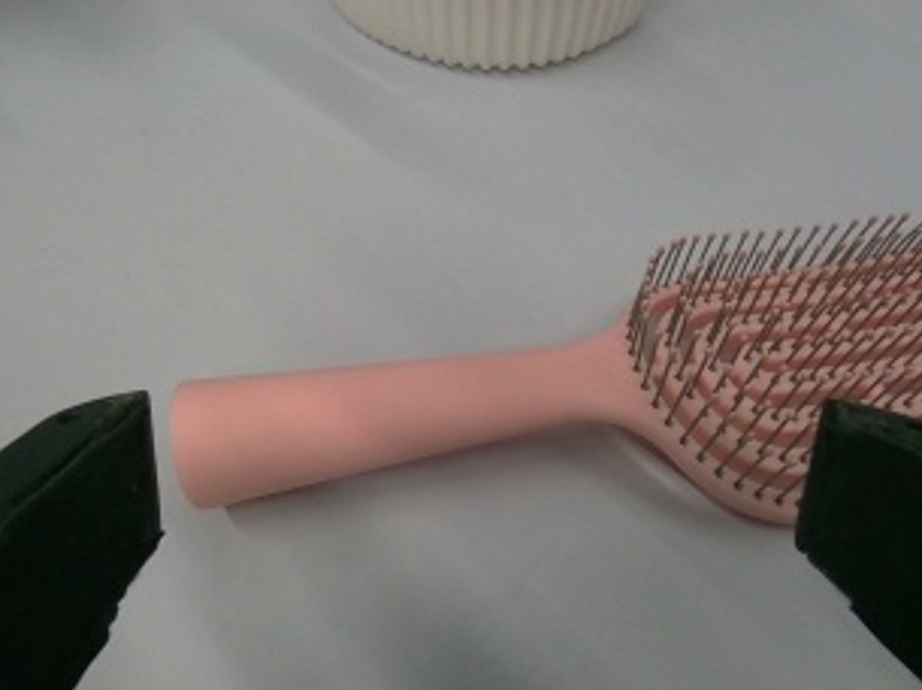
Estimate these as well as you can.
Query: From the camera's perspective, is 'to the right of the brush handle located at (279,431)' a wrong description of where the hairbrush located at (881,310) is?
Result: no
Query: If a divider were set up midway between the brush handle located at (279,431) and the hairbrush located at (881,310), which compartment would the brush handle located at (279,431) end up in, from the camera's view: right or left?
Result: left
